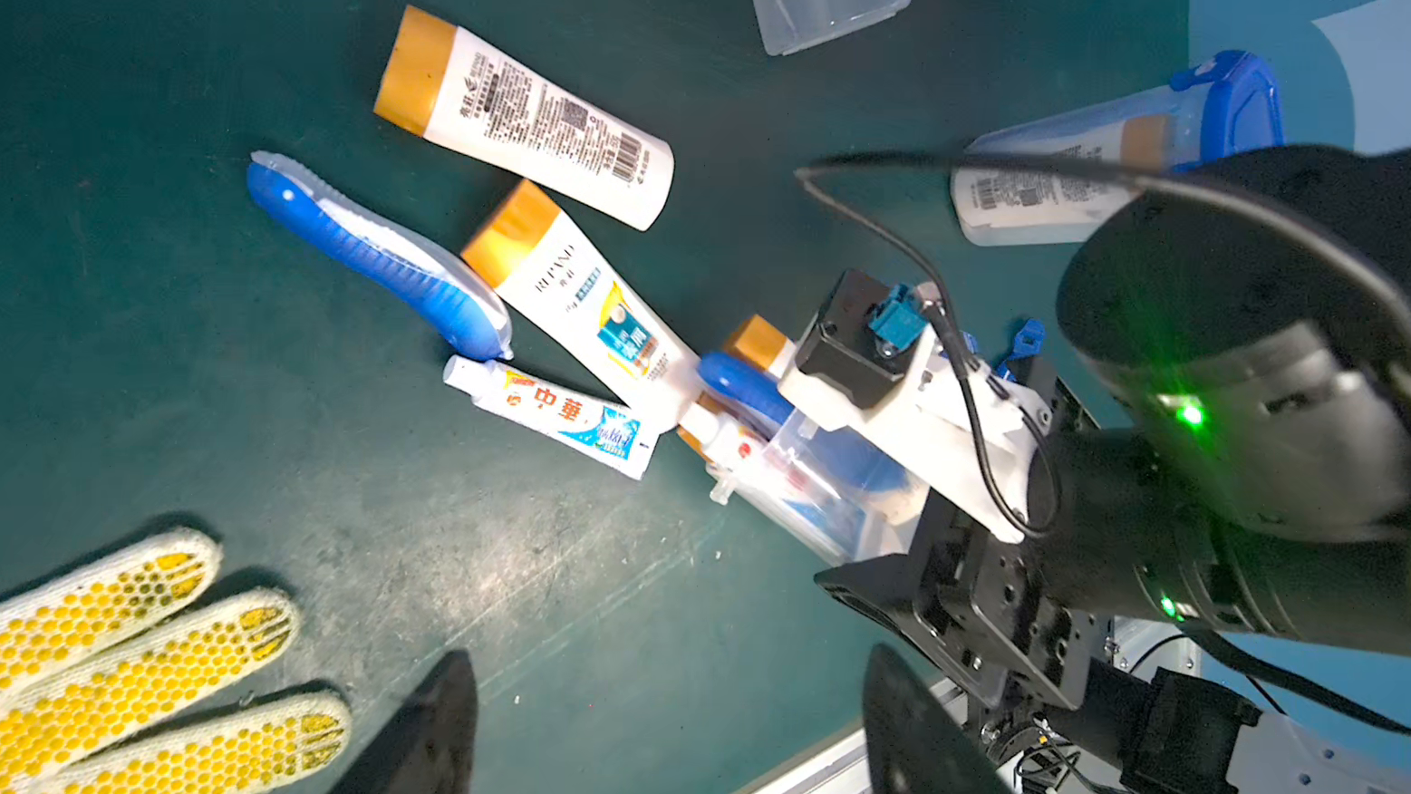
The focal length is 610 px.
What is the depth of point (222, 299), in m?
0.211
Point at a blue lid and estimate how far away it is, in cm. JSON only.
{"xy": [1245, 108], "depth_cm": 29.6}
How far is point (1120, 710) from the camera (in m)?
0.423
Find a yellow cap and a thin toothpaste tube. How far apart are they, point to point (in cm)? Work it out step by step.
Yellow cap: pixel (415, 70), depth: about 21.6 cm
Thin toothpaste tube: pixel (553, 416), depth: about 25.9 cm
Offset across the image: about 12.9 cm
Depth offset = 25.9 - 21.6 = 4.3 cm
Total distance = sqrt(offset across the image^2 + depth offset^2) = sqrt(12.9^2 + 4.3^2) = 13.6 cm
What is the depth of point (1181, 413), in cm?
13.9
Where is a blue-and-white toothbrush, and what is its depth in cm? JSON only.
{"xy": [374, 254], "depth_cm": 21.9}
